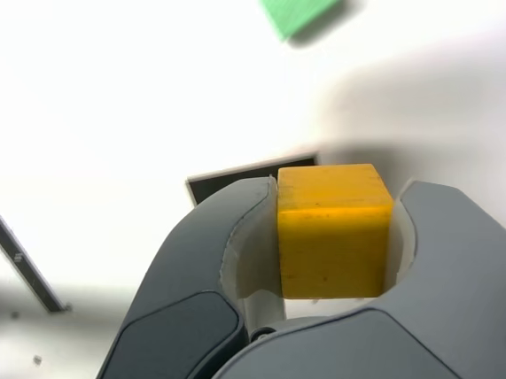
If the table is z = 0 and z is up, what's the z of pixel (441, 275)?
17.0 centimetres.

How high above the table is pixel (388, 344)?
18.5 centimetres.

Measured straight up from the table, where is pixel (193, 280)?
16.7 centimetres.

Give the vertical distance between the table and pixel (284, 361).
18.9 centimetres.

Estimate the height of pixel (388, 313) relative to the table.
17.9 centimetres.

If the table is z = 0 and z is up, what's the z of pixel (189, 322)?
17.8 centimetres.

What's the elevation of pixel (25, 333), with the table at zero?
0.0 centimetres.

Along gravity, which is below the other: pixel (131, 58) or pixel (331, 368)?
Pixel (131, 58).

